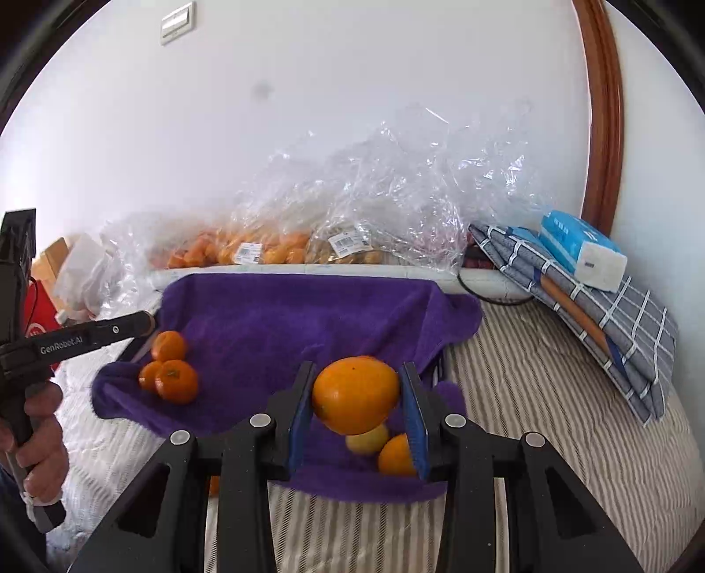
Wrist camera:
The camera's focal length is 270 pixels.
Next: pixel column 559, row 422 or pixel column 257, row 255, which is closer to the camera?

pixel column 559, row 422

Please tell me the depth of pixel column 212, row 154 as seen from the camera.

around 39.4 cm

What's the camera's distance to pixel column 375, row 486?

around 12.7 cm

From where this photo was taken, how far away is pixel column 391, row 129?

around 27.1 cm

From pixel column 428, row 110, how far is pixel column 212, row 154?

around 38.1 cm

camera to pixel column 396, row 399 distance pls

around 10.8 cm

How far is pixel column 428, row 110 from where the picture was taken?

around 23.9 cm

